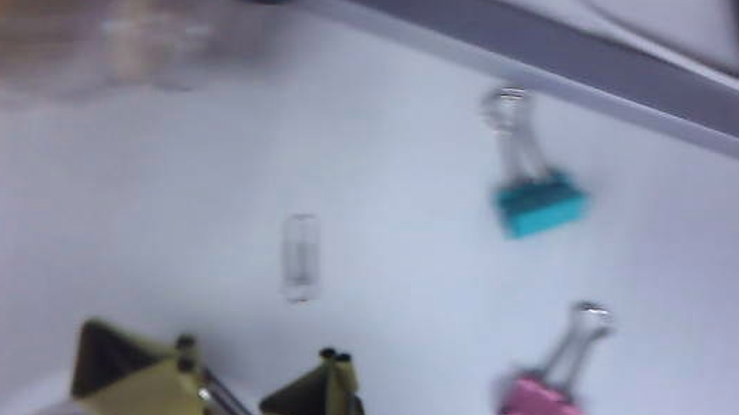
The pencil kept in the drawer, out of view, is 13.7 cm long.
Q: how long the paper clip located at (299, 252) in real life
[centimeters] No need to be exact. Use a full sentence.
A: Tip to tip, the paper clip located at (299, 252) measures about 3cm.
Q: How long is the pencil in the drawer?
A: The pencil in the drawer is 13.7 cm long.
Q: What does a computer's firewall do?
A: It filters network traffic
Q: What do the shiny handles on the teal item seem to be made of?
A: Shiny metal
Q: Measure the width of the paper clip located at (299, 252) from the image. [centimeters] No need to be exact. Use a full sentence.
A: For the paper clip located at (299, 252), the width is 1cm.
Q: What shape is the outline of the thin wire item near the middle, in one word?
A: Oval
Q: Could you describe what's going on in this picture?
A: A blurry view looks down on a pale surface with a few small office items scattered on it. Some have colourful bodies and shiny handles, and a grey strip runs across the upper right corner. Dark and yellowish parts that look like a gripper poke in from the bottom.
